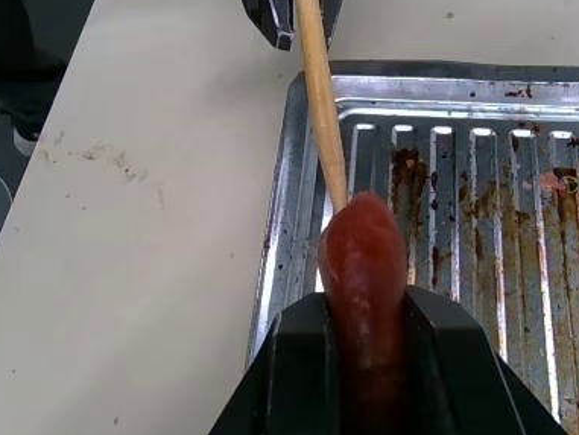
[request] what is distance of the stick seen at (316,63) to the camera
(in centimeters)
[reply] 12.9 centimeters
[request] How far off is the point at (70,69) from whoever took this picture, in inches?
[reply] 9.3 inches
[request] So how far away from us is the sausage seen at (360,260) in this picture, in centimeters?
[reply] 8.4 centimeters
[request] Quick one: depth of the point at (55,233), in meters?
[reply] 0.196 meters
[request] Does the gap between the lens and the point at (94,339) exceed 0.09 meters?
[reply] Yes
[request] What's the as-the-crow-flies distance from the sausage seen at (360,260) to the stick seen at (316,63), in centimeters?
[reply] 5.9 centimeters
